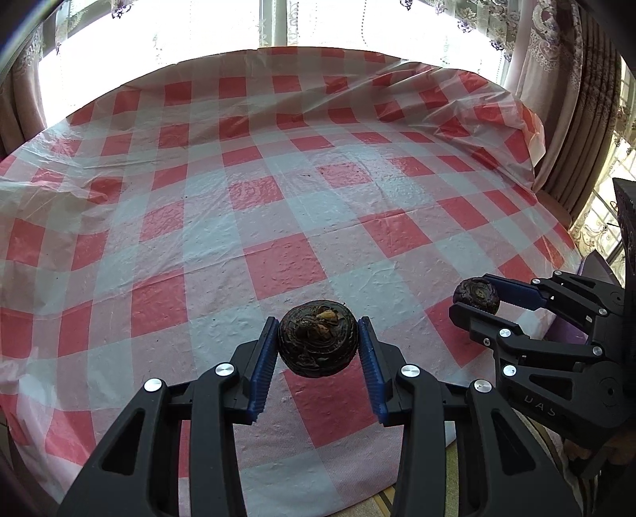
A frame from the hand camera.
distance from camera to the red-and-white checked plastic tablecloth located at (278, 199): 25.6 centimeters
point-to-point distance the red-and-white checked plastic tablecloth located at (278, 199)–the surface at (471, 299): 20.9 centimeters
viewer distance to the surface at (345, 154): 33.5 centimeters
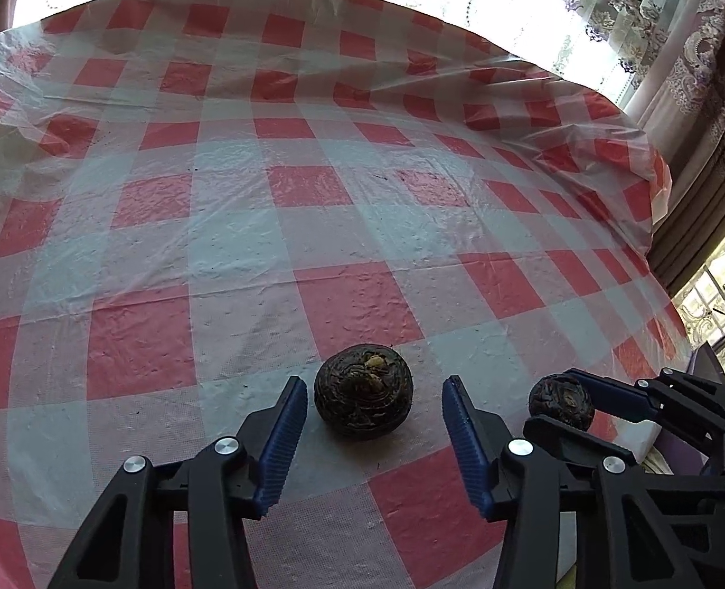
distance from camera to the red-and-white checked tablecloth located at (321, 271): 17.9 centimeters
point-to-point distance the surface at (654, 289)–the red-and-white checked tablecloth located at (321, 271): 45.9 centimeters
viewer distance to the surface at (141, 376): 11.5 centimeters
